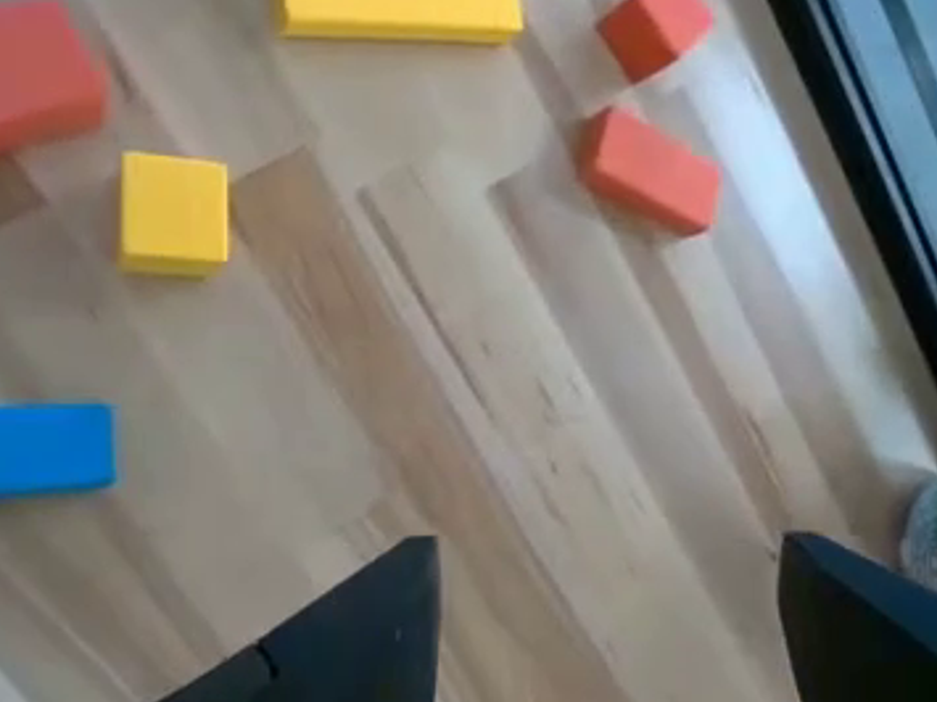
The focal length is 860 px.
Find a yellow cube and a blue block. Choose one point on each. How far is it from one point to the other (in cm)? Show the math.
Yellow cube: pixel (172, 212), depth: about 25.1 cm
Blue block: pixel (3, 449), depth: about 24.3 cm
Difference in the image plane: about 8.3 cm
Depth difference = 25.1 - 24.3 = 0.8 cm
Distance = sqrt(difference in the image plane^2 + depth difference^2) = sqrt(8.3^2 + 0.8^2) = 8.3 cm
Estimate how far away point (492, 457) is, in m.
0.334
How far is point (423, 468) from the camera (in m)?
0.321
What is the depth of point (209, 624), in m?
0.283
